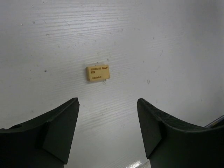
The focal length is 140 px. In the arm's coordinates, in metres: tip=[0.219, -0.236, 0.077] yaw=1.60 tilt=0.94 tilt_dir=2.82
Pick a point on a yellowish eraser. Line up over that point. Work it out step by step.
Yellowish eraser: at (98, 73)
Where the gripper would land: (89, 95)
Offset right in the image ≈ 0.009 m
Offset up in the image ≈ 0.033 m
Image right, in the arm's axes = (cos(yaw), sin(yaw)) = (cos(1.60), sin(1.60)) = (-0.029, 1.000)
Image up, in the arm's axes = (-sin(yaw), cos(yaw)) = (-1.000, -0.029)
Move = offset right × image right + offset up × image up = 0.009 × (-0.029, 1.000) + 0.033 × (-1.000, -0.029) = (-0.033, 0.008) m
New position = tip + move = (0.219, -0.236) + (-0.033, 0.008) = (0.186, -0.228) m
Distance to move = √((-0.033)² + 0.008²) = 0.034 m
Already lined up (within 0.02 m)? 0.034 ≥ 0.02, so no
